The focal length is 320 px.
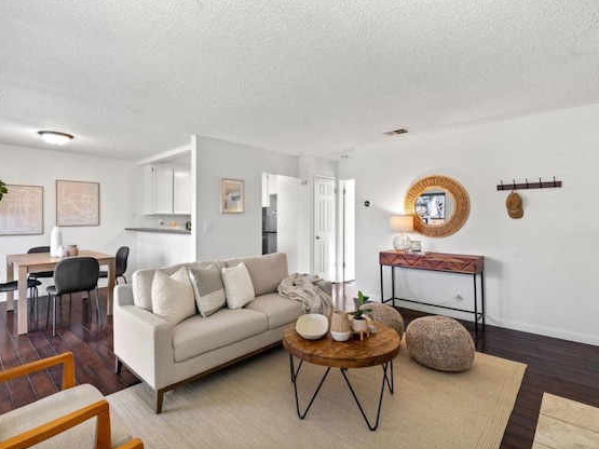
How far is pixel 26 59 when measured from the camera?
7.57 feet

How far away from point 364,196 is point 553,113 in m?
2.45

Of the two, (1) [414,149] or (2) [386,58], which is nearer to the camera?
(2) [386,58]

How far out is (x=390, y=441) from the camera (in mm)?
1839

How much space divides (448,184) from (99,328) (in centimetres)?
461

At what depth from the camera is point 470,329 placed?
3.75 m

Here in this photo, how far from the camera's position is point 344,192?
683cm

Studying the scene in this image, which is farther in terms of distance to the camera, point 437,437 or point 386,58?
point 386,58

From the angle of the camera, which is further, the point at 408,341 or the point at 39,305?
the point at 39,305

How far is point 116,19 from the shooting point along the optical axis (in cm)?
186

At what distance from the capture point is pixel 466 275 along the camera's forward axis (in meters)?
4.10

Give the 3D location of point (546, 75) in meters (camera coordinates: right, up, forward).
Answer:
(1.99, 1.20, 2.62)

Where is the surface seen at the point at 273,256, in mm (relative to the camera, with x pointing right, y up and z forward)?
(-296, -363, 3681)

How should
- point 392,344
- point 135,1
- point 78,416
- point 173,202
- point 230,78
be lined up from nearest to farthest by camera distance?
point 78,416 < point 135,1 < point 392,344 < point 230,78 < point 173,202

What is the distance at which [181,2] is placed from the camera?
1.72 metres

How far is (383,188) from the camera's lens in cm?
487

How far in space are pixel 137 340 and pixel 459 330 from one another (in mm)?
2484

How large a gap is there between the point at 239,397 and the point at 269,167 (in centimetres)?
385

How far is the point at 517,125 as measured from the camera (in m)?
3.73

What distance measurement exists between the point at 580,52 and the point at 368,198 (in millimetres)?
3010

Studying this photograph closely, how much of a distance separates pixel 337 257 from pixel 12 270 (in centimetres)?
520

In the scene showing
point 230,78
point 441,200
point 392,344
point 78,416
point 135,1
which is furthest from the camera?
point 441,200

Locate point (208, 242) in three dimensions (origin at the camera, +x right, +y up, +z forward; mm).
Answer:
(-1293, -255, 4602)
